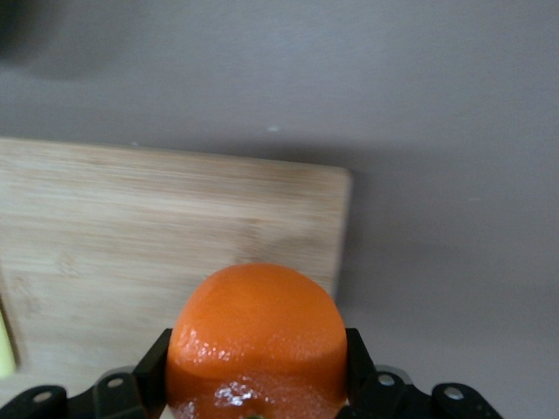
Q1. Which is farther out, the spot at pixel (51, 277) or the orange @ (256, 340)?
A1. the spot at pixel (51, 277)

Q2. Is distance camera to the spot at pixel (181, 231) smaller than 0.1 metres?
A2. no

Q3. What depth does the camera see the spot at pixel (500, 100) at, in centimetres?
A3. 19.4 centimetres

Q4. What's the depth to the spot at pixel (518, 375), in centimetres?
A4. 25.3 centimetres

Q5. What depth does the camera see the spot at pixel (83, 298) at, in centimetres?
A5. 23.3 centimetres

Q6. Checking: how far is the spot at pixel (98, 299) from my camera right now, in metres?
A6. 0.233 metres

